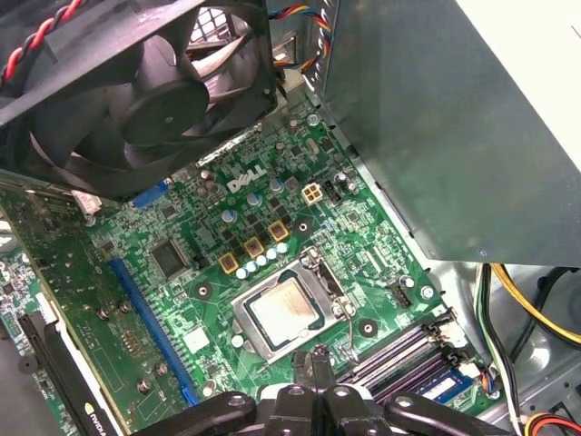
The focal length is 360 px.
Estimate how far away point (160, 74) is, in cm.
12.1
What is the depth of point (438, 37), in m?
0.108
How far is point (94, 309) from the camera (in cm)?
17.8
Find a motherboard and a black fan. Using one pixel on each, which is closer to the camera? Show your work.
Motherboard: pixel (260, 254), depth: about 22.6 cm
Black fan: pixel (115, 108), depth: about 12.3 cm
Depths: 12.3 < 22.6
Answer: black fan
